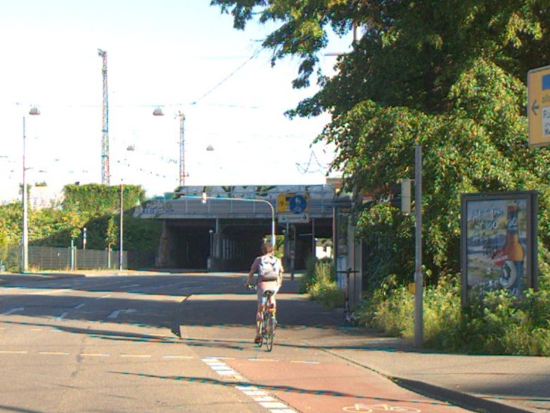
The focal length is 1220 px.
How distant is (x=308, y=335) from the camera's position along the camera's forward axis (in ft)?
85.8

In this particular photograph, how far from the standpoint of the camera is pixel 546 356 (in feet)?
62.4

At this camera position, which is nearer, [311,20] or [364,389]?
[364,389]

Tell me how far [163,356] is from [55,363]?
2.35 m

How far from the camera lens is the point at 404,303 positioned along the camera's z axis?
84.3 ft

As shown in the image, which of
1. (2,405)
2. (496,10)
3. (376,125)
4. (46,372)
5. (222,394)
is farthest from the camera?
(376,125)

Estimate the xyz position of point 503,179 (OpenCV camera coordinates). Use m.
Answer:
(4.76, -0.53, 25.62)

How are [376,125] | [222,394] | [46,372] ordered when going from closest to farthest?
[222,394] → [46,372] → [376,125]

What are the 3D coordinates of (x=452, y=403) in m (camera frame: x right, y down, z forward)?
(1.99, 2.12, 13.77)

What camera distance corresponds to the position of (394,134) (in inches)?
1026

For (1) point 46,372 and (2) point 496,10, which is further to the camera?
(2) point 496,10

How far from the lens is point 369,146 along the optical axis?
2683 centimetres

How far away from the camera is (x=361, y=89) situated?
2715 centimetres

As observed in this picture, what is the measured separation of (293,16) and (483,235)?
6.10m

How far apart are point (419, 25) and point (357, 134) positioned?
262 centimetres

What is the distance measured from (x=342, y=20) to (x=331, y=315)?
6955 millimetres

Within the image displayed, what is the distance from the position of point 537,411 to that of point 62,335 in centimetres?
1414

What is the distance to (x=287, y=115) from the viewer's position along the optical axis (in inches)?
1129

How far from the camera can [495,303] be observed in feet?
68.9

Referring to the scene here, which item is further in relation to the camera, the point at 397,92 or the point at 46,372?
the point at 397,92

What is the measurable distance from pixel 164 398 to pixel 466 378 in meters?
4.61

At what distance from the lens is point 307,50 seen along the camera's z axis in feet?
84.8

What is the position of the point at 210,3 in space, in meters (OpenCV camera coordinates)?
(-1.56, -4.61, 29.19)
